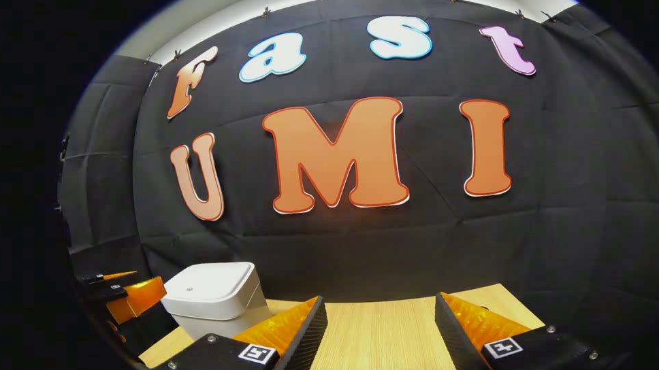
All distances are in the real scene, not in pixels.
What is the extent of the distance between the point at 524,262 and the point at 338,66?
0.891m

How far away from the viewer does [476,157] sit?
0.470m

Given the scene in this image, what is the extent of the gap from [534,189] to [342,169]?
0.574m

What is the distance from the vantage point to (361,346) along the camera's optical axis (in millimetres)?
340

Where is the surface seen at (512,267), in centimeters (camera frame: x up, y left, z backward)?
(-28.4, -55.8, -45.5)

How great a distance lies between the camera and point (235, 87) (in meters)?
0.621

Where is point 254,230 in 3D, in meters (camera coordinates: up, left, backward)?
(-0.153, 0.238, -0.641)

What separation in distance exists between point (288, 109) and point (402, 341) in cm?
70.4

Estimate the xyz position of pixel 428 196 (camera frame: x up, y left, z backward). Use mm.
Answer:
(-31, -244, -504)

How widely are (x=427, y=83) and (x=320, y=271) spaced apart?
0.666 metres

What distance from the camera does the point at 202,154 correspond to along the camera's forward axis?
2.083ft

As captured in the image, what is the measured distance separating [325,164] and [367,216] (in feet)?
0.606

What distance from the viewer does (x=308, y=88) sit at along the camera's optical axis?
567mm

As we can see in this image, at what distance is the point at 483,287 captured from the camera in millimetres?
475

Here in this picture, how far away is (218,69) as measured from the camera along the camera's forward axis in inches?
24.01

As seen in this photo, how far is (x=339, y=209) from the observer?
55.8cm

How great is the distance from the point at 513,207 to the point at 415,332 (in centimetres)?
46.8

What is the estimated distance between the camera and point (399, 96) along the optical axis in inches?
19.99
